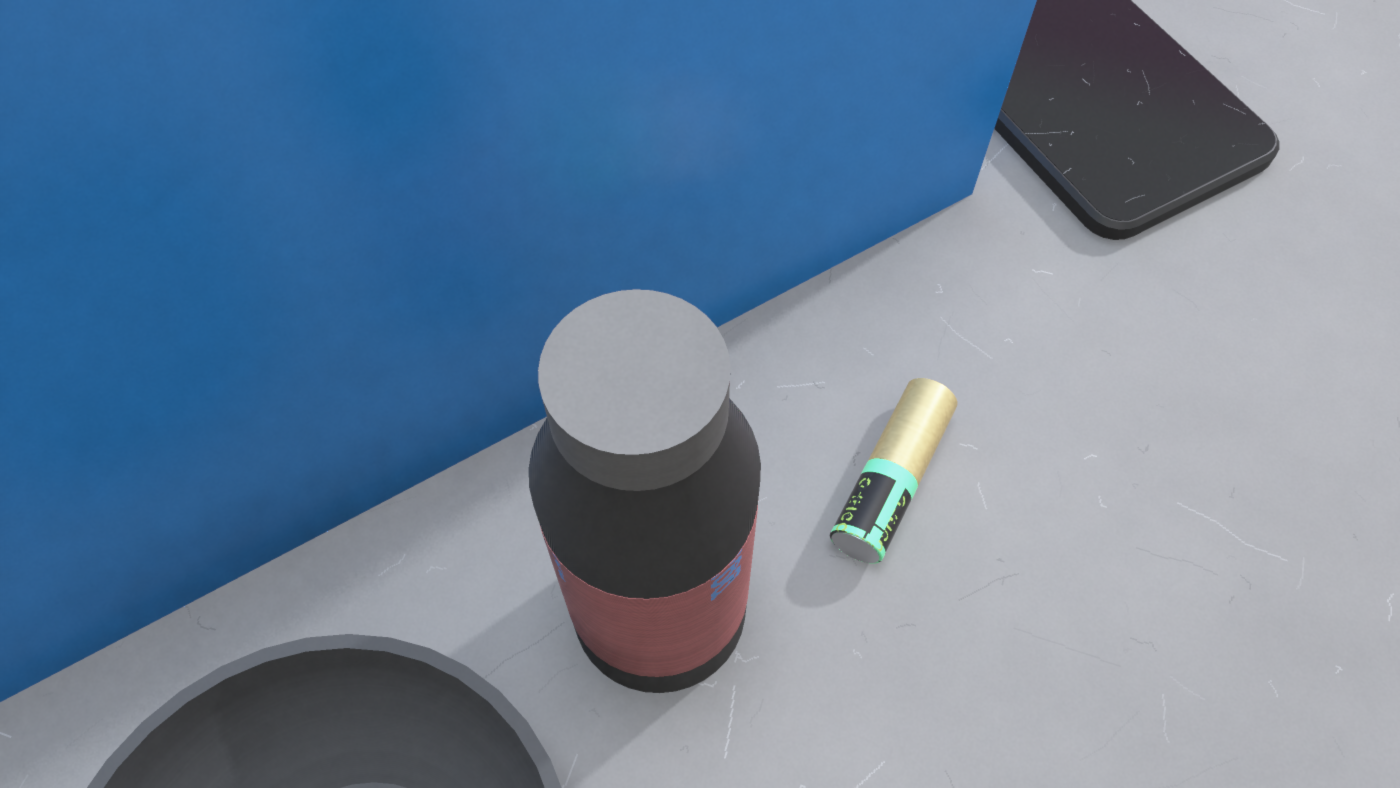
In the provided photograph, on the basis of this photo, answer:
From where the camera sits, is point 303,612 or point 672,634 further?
point 303,612

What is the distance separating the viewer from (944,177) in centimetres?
31.5

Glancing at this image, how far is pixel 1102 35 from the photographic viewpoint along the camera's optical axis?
356 millimetres

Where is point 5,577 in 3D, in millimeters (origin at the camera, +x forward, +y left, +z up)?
(224, 144, -38)

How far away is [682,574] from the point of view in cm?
19.1

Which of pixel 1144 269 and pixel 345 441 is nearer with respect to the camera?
pixel 345 441

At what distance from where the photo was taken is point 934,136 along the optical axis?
0.963 ft

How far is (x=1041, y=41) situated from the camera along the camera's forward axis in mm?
355

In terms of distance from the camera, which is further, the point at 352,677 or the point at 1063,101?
the point at 1063,101

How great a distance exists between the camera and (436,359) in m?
0.25

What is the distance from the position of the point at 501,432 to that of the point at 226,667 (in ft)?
0.30

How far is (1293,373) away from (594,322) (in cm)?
22.3

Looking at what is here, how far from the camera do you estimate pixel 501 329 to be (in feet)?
0.83

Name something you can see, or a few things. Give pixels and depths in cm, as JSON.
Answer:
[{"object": "battery", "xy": [894, 471], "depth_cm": 27.1}]

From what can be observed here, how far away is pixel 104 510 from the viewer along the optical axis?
0.22 metres

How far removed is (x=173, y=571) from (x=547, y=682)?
0.09m

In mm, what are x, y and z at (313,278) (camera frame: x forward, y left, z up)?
(206, 74, 22)
